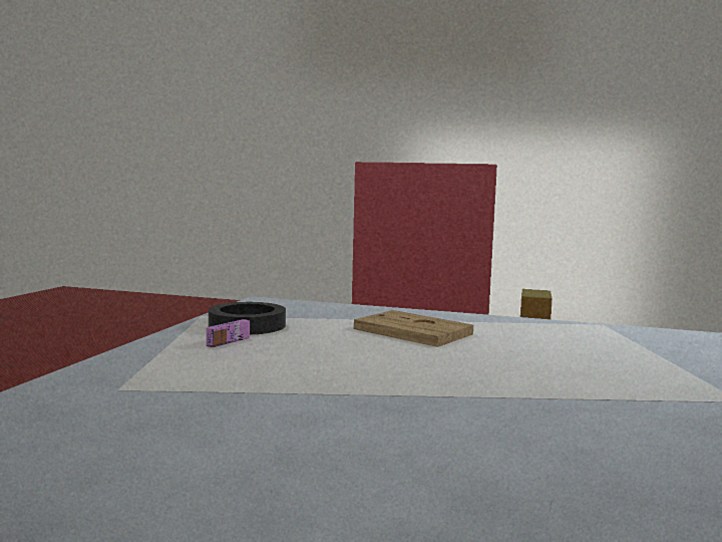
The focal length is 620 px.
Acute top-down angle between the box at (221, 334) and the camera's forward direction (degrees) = 35
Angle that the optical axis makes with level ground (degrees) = 8
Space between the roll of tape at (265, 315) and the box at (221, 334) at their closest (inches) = 0.4
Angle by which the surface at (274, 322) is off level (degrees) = 90
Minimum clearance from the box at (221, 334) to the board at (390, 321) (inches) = 5.8
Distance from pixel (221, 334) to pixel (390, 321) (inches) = 9.2
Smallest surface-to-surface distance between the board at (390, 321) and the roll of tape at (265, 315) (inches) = 3.8
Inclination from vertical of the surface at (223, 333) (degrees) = 0
